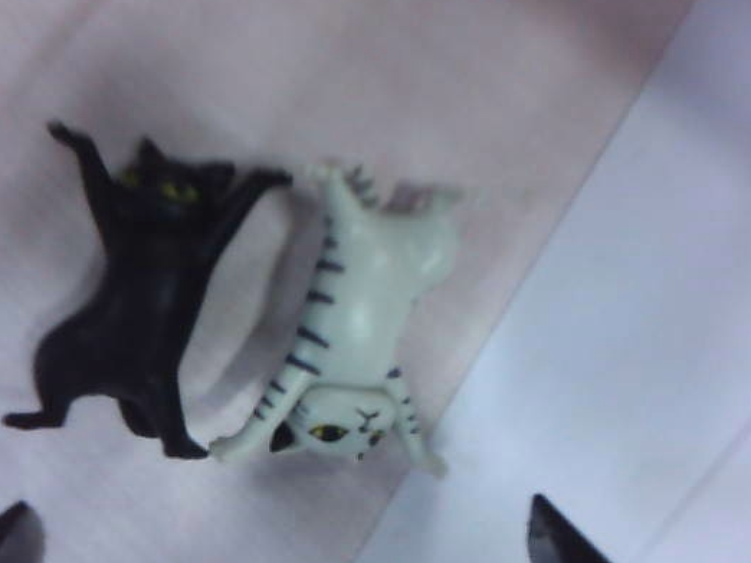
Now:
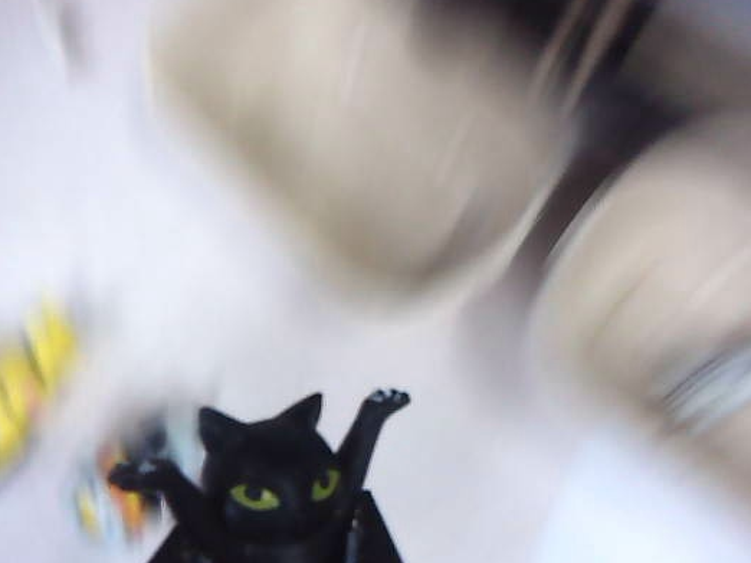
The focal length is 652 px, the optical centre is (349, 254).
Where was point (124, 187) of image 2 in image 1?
out of view
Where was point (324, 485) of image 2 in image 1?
moved
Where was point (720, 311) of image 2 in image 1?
out of view
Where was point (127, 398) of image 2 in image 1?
out of view
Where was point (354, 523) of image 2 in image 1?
on the gripper
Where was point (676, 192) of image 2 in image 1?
out of view
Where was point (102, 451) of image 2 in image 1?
out of view
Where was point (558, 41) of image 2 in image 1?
out of view
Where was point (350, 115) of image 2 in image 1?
out of view
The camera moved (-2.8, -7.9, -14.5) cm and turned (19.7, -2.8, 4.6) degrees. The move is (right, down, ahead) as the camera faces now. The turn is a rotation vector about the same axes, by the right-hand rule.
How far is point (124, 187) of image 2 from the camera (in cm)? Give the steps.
Same point in image 1: out of view, so can't triangulate
Depth by eye: about 34.0 cm
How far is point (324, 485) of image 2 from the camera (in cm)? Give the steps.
Same point in image 1: it moved, so can't triangulate
Depth by eye: about 8.9 cm
